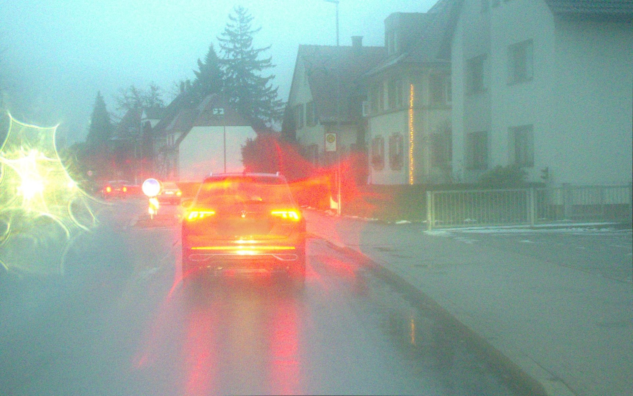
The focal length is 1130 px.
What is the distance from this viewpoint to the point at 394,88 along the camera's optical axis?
185 feet

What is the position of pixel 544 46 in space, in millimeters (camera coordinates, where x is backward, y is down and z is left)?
(-36640, -4747, -7447)

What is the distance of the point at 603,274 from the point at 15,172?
3867cm

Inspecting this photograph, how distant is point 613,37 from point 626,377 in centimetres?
2873

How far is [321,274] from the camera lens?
15.4 metres

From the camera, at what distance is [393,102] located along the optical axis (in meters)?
56.4

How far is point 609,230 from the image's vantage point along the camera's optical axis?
2992cm

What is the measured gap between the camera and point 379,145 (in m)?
60.0

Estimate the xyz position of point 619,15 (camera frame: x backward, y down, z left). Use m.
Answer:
(-34.95, -5.50, -9.45)

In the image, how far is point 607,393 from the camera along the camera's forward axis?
25.0 ft

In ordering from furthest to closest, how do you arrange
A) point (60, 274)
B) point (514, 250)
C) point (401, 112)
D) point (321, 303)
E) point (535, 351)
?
point (401, 112) → point (514, 250) → point (60, 274) → point (321, 303) → point (535, 351)

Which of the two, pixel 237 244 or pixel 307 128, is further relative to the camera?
pixel 307 128

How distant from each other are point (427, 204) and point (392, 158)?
73.0 ft

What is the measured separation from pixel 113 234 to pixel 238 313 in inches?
940

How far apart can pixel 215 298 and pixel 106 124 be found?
24236 mm

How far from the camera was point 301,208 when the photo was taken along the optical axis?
51.1 ft

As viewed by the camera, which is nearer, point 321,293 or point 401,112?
point 321,293

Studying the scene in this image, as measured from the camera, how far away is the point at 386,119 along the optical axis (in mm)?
58923

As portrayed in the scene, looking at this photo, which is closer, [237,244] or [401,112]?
[237,244]

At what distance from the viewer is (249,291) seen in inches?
605

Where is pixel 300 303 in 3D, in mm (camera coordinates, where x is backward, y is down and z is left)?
(-15311, 1468, 183)

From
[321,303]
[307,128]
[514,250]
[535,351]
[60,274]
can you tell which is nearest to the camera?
[535,351]

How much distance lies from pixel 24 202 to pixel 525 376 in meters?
49.2
